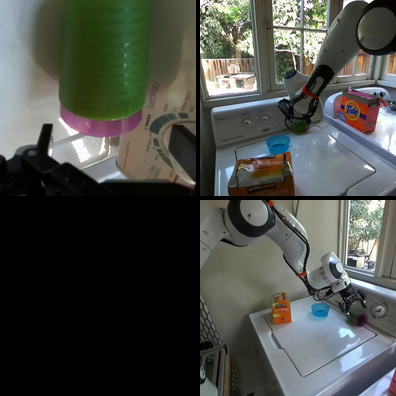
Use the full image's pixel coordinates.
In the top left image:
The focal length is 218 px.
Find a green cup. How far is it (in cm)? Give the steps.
Position in the image: (104, 65)
Endpoints: (61, 57), (147, 61)
Size in the image = √((147 - 61)² + (61 - 57)²) = 86 px
Physical size ≈ 6.4 cm
Distance from the camera = focal length × physical size / size in the image = 218 × 6.4 / 86 = 16.2 cm
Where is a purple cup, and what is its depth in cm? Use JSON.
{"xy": [100, 126], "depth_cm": 17.3}
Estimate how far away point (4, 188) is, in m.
0.111
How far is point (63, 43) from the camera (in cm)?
16.1
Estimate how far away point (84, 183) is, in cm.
8.5
